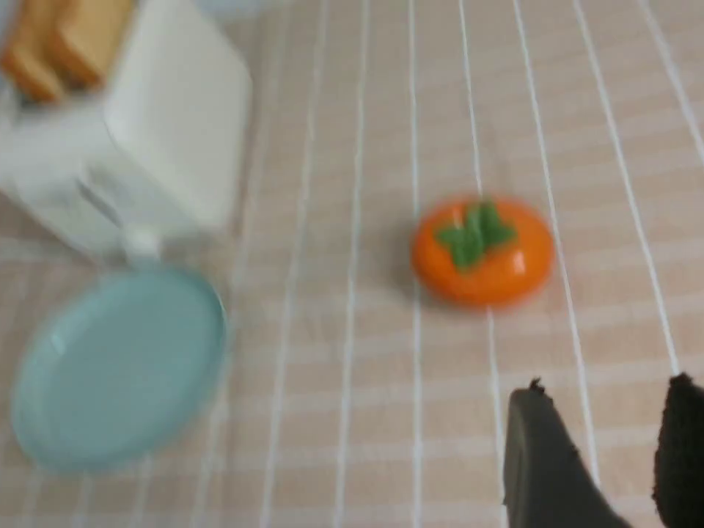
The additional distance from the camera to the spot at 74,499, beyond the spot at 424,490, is 94mm.
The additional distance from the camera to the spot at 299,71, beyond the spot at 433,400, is 265mm.
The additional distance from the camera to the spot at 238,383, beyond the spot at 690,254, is 78mm.
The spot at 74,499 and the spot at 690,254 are 456mm apart.
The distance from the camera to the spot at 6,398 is 572mm.
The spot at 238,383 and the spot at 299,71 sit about 350mm from each other.
